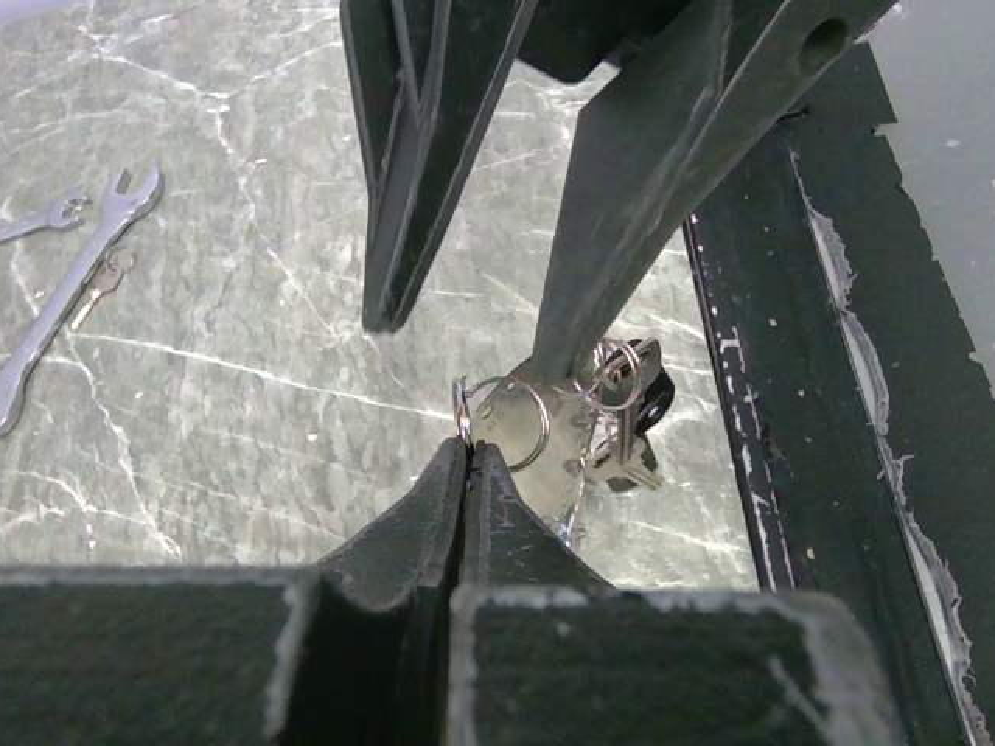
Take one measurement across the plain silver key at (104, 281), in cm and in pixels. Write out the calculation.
Real size ≈ 6.3 cm
Opposite edges: (71, 331), (123, 255)
Size in the image = √((123 − 71)² + (331 − 255)²) = 92 px
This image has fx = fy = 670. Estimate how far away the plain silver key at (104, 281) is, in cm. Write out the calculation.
Distance from the camera = focal length × real size / size in the image = 670 × 6.3 / 92 = 45.9 cm
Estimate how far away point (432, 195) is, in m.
0.116
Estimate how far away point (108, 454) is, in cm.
41.0
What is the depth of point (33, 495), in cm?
41.0
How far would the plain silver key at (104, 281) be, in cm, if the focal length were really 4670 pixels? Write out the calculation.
Distance from the camera = focal length × real size / size in the image = 4670 × 6.3 / 92 = 319.8 cm
